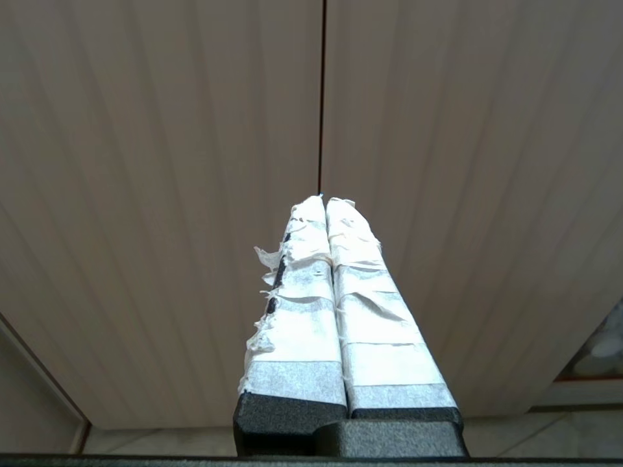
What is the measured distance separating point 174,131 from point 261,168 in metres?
0.08

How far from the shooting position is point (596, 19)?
326 millimetres

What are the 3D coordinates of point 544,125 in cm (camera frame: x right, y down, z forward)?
(20.6, -9.6, 38.5)

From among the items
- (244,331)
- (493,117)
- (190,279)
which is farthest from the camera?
(244,331)

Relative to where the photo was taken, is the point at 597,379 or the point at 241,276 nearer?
the point at 241,276

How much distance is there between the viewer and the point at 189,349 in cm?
58.9

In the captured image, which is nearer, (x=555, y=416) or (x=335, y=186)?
(x=335, y=186)

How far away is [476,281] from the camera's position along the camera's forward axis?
529mm

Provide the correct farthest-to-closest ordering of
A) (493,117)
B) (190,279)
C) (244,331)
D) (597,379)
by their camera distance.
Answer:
(597,379) → (244,331) → (190,279) → (493,117)

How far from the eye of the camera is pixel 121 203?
404 mm

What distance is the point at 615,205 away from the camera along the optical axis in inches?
17.99

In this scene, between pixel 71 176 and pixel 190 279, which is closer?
pixel 71 176

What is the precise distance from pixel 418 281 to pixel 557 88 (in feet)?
0.83

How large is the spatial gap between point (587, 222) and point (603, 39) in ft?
0.68

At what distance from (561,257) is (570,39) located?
26.6 centimetres

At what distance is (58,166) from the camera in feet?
1.22

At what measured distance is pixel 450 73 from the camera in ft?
1.13

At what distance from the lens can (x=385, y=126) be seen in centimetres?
37.2

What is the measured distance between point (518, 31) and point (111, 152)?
347 mm

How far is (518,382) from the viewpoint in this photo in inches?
28.42

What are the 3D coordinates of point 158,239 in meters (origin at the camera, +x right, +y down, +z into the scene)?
(-0.164, 0.007, 0.440)

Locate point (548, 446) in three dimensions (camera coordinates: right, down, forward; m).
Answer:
(0.468, 0.424, 0.849)

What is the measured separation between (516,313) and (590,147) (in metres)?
0.26
